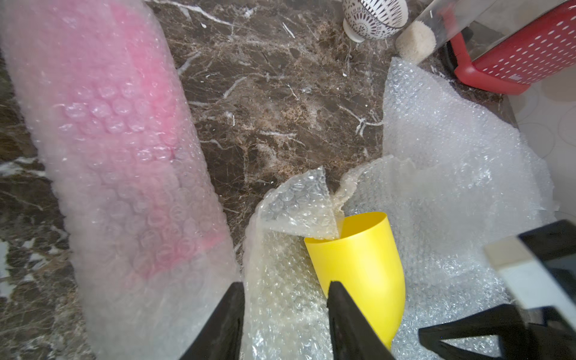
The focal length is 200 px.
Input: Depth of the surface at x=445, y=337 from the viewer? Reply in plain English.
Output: Roughly 7.3 inches from the viewpoint.
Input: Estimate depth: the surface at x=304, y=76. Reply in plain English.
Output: It's 11.3 inches away.
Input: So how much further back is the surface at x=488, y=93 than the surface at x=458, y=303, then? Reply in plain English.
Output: Around 7.5 inches deeper.
